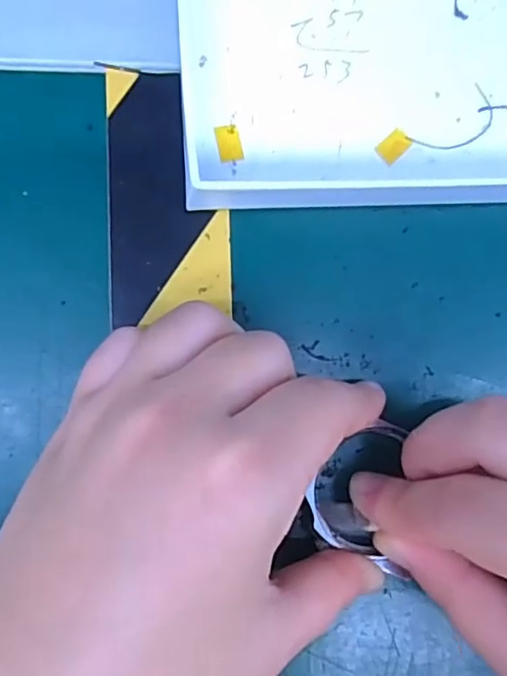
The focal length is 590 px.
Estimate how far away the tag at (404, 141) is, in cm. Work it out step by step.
Opposite edges: (384, 163), (491, 103)
Real size ~ 4.1 cm
Apparent size = sqrt((491 - 384)**2 + (163 - 103)**2) = 123 px
Distance from the camera = focal length * real size / apparent size = 590 * 4.1 / 123 = 19.7 cm
